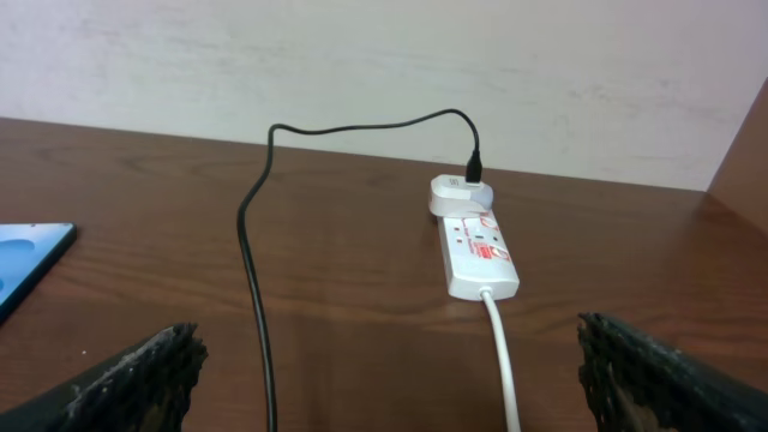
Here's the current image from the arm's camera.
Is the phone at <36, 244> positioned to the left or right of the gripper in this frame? left
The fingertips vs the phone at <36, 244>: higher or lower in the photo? lower
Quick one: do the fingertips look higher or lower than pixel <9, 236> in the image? lower
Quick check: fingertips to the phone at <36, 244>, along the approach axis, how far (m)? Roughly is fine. around 0.23 m
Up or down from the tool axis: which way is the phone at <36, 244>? down
